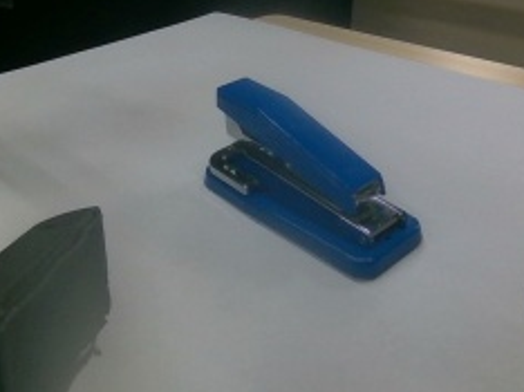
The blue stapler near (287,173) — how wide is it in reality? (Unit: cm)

5.7

